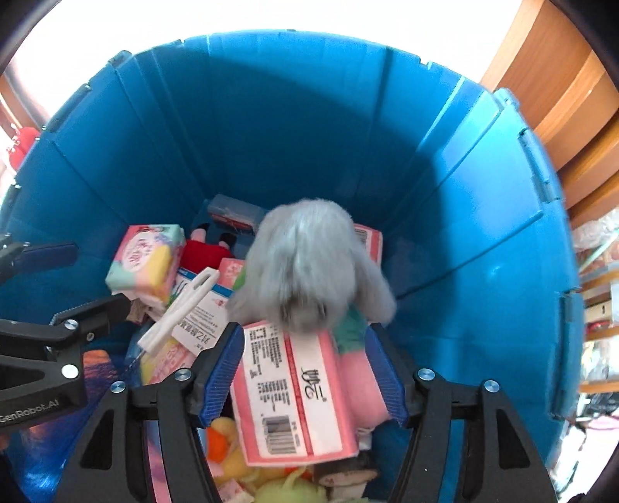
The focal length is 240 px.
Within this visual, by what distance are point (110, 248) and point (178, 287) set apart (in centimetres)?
11.8

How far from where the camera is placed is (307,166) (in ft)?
1.032

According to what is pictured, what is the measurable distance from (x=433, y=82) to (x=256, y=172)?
27.6 cm

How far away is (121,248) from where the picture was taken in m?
0.226

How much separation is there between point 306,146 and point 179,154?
202 mm

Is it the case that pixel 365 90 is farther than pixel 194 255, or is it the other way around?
pixel 194 255

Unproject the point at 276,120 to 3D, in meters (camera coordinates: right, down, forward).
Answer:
(-0.035, -0.168, 0.252)

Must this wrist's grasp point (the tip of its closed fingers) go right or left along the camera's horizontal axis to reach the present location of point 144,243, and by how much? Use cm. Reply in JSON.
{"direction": "left", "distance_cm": 18.8}

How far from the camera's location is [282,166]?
0.325 meters

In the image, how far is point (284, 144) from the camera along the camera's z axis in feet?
0.939

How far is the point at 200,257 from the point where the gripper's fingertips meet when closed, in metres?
0.204

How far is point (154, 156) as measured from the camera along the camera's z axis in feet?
0.877

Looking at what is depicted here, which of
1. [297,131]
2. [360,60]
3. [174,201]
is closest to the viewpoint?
[360,60]

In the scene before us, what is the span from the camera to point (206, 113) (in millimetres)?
249

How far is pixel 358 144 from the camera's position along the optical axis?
26.2 cm

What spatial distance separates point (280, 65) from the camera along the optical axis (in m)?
0.178

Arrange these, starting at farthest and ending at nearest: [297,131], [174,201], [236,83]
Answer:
[174,201]
[297,131]
[236,83]

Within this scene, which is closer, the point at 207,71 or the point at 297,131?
the point at 207,71

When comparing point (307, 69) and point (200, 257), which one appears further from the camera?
point (200, 257)

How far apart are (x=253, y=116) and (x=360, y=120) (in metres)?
0.128

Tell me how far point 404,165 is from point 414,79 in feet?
0.375

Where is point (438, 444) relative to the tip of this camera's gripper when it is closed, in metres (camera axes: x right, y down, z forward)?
(0.035, 0.014, -0.086)

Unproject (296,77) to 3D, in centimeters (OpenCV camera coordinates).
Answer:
(-0.9, -18.5, 19.0)

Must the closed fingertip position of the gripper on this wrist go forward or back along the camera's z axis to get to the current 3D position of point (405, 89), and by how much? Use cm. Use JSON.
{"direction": "forward", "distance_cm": 4.5}

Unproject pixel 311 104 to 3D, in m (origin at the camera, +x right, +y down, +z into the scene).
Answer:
(0.006, -0.170, 0.221)

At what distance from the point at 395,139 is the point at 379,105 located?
0.162 feet

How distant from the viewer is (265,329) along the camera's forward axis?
180 mm
